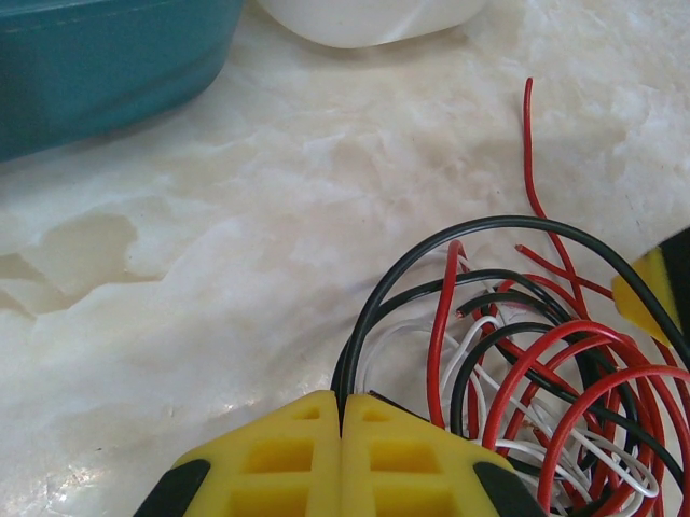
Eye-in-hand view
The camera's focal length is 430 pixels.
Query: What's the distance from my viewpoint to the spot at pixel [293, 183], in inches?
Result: 6.4 in
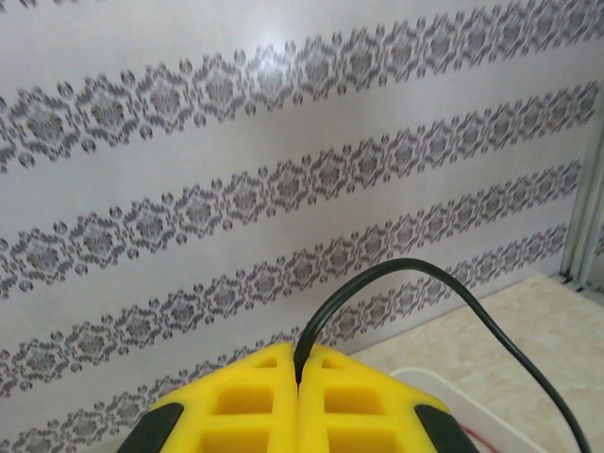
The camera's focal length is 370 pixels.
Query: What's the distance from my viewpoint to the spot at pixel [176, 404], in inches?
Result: 2.5 in
